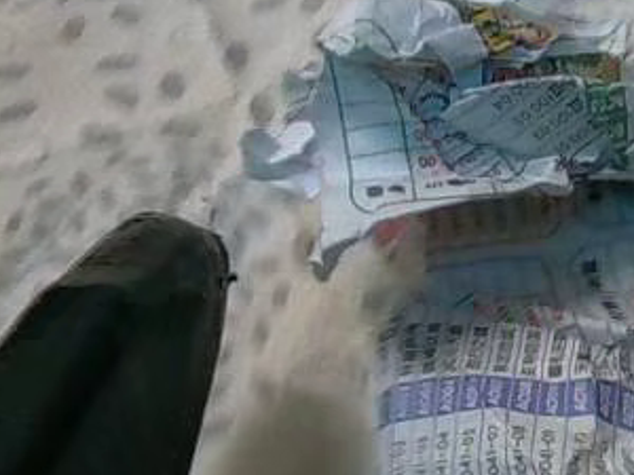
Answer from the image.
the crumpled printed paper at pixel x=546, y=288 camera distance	98 mm
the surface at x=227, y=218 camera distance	136 mm
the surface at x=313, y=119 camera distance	105 mm
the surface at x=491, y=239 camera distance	104 mm
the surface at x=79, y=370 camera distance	69 mm
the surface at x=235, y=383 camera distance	118 mm
